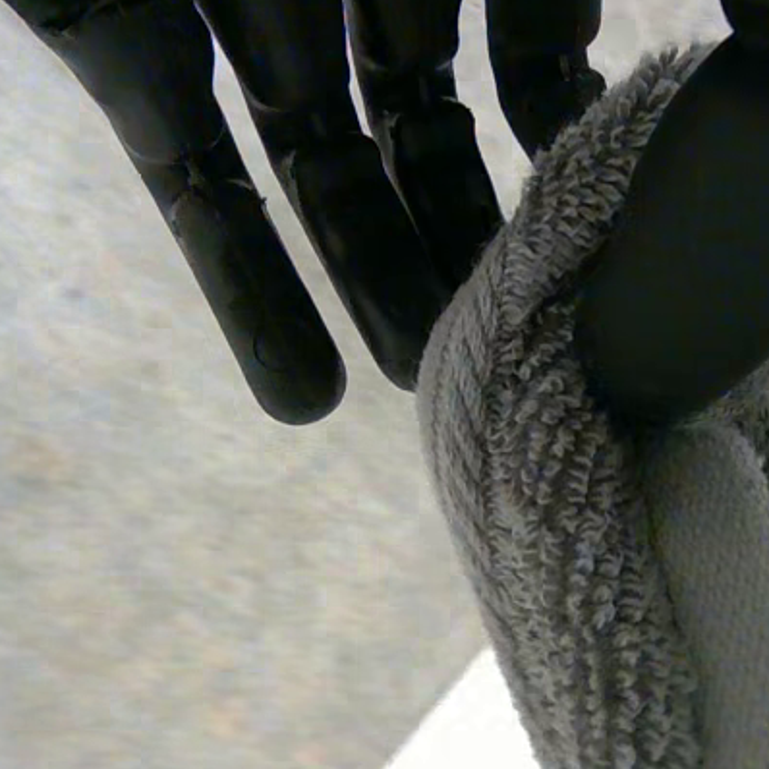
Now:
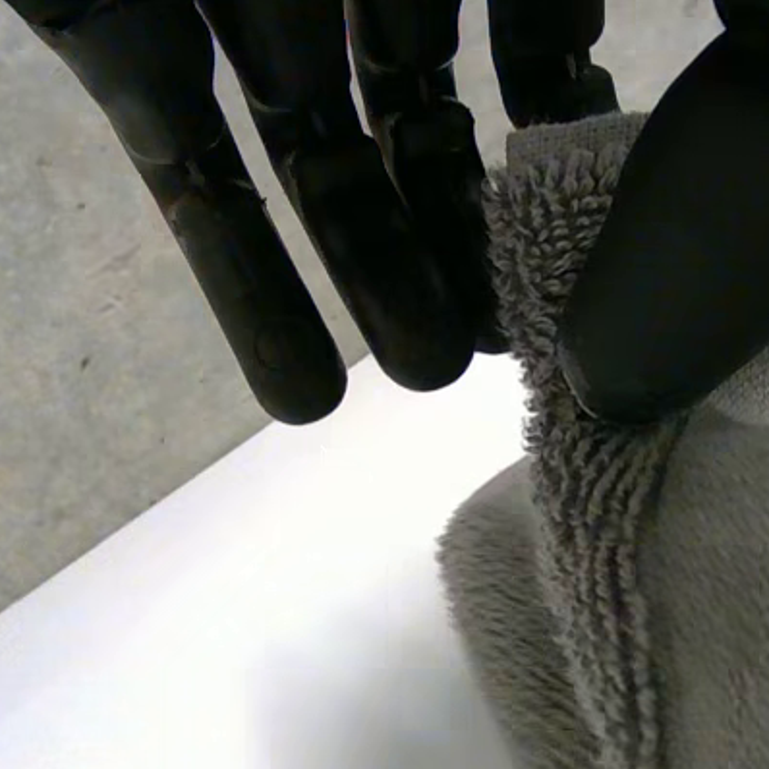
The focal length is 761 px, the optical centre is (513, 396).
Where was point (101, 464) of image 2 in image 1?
[368, 725]
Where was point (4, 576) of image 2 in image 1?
out of view
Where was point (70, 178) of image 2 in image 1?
[312, 543]
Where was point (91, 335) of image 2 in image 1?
[345, 641]
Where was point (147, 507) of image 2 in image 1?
[402, 746]
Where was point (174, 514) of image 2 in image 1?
[423, 760]
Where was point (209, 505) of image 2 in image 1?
[445, 754]
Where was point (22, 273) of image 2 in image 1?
[296, 614]
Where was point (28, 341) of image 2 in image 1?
[308, 656]
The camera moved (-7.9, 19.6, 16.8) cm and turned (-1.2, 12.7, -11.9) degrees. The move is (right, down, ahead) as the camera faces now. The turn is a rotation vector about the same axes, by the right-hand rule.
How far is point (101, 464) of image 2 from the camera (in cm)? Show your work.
Match in image 1: (368, 725)
Lens distortion: small
With the camera's turn undone = (368, 725) rotated by (1.2, -12.7, 11.9) degrees = (115, 674)
Shift in y = 674 - 464 = 210 px
Pixels from centre = 674 - 396 = 278 px
Depth = (focal length · move down - pixels from centre · move ahead) / shift = (761 · 19.6 - 278 · 16.8) / 210 = (14915.6 - 4670.4) / 210 = 10245.2 / 210 = 48.8 cm
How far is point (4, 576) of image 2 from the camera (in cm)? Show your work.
Match in image 1: out of view, so can't triangulate
Depth ≈ 45.9 cm
